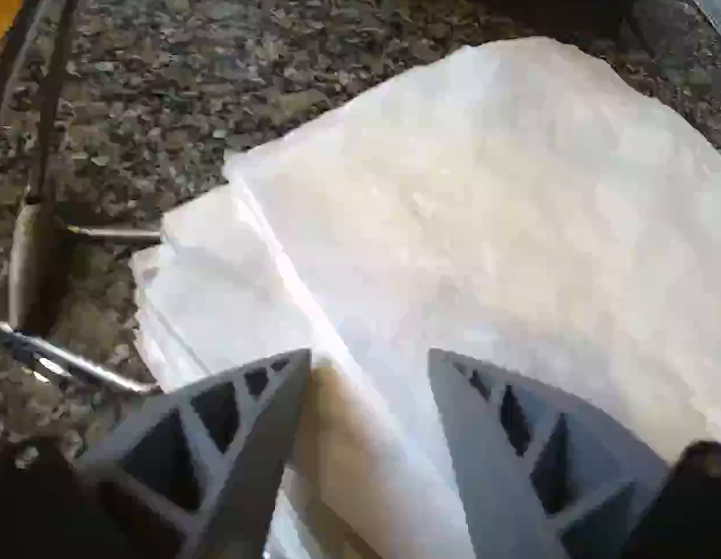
[INFO] pixel (337, 268) vs pixel (603, 468) closest: pixel (603, 468)
[INFO] the white napkin at pixel (560, 213)-pixel (591, 552) closer to camera: pixel (591, 552)
[INFO] depth order pixel (573, 409) vs pixel (290, 12) - farther: pixel (290, 12)
[INFO] dist the white napkin at pixel (560, 213) to pixel (591, 552) (centimeters): 10.6
[INFO] pixel (663, 57) camera depth (centimeters): 31.7
[INFO] viewer distance to pixel (121, 27) (centimeters): 25.2
[INFO] pixel (337, 268) to pixel (121, 27) straight line (centimeters): 19.5
